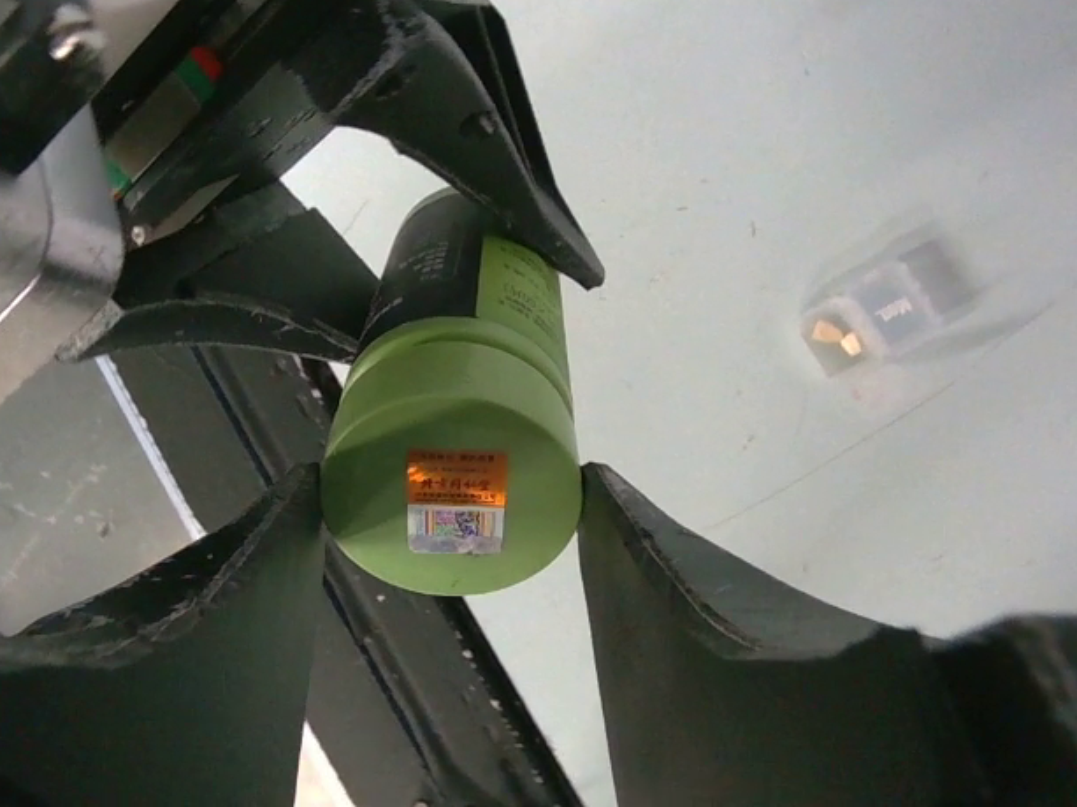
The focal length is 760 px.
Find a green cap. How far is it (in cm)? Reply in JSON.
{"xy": [452, 447], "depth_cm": 13.0}
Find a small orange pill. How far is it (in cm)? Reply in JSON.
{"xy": [824, 333], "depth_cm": 38.3}
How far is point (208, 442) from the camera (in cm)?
48.1
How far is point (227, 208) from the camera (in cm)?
18.7
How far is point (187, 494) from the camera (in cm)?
48.8
